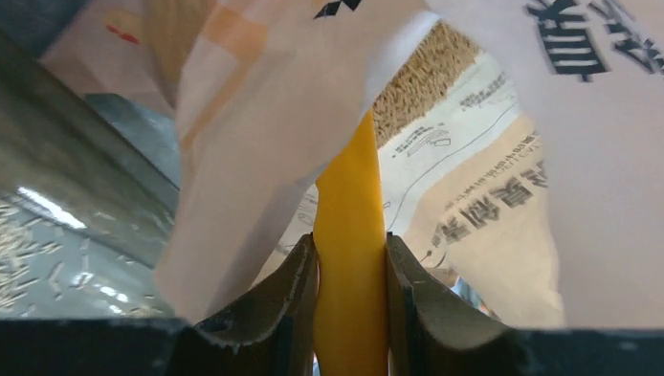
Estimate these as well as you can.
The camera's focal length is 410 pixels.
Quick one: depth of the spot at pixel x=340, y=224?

approximately 12.1 cm

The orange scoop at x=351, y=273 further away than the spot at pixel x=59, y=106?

no

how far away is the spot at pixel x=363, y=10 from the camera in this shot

approximately 11.6 cm

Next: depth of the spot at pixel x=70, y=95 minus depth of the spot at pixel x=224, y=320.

approximately 12.2 cm

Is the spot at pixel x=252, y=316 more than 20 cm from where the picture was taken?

no

